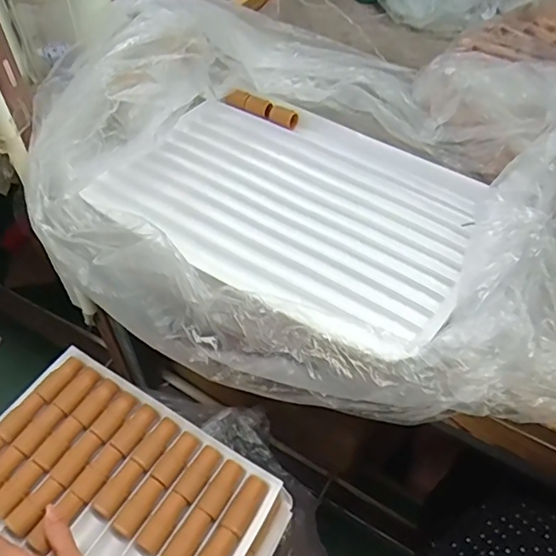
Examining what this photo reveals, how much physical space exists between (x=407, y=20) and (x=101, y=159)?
0.678 metres

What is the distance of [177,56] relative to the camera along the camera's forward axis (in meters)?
0.598

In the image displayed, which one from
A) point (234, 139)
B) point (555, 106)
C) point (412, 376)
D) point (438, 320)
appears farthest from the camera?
point (234, 139)

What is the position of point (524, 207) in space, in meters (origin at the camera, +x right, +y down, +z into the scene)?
(0.251, -0.072, 0.545)

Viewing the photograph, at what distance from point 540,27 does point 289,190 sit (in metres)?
0.443

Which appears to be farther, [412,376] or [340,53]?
[340,53]

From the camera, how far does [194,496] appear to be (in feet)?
1.809

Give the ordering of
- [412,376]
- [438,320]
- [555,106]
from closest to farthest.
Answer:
[412,376], [438,320], [555,106]

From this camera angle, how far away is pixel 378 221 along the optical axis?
0.622m

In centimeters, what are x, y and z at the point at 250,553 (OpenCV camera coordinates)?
(-2.8, 28.1, 54.6)

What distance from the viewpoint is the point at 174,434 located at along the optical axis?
1.963ft

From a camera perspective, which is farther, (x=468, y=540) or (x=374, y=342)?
(x=468, y=540)

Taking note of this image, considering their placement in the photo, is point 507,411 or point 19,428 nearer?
point 507,411

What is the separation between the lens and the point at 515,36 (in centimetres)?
75.0

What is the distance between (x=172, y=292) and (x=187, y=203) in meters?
0.179

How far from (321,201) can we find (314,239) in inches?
3.01

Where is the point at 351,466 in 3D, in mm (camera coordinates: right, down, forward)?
(144, 368, 1047)

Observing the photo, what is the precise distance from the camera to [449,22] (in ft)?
3.070

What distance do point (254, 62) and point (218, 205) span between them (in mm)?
235

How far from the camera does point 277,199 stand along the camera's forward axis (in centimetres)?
64.3

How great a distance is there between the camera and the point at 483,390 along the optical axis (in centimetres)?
44.6

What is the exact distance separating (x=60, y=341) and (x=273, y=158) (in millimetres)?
698

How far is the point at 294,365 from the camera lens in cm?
44.7
